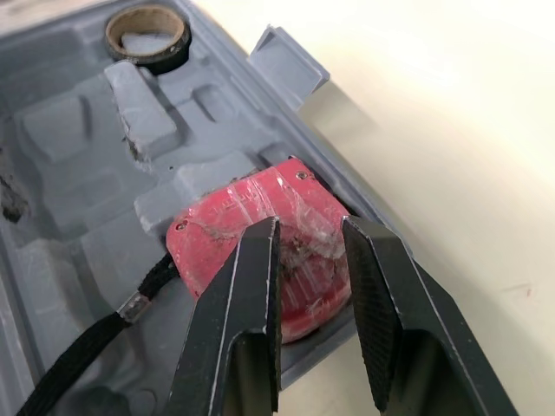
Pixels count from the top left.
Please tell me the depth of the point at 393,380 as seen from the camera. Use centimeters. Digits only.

6.4

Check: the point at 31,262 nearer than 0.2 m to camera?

yes

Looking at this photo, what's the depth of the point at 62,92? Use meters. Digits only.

0.161

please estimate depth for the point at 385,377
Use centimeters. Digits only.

6.5

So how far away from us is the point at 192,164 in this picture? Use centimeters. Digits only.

12.9

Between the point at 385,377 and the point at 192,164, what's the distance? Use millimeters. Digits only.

97

